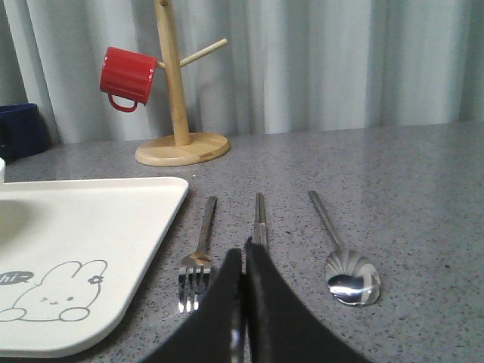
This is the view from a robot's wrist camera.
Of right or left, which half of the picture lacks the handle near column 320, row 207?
left
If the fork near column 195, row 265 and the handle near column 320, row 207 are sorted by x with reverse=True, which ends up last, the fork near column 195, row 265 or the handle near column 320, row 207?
the fork
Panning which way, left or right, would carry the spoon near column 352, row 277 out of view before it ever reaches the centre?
left
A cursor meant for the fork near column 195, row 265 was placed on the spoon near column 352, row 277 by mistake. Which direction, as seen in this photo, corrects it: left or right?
left
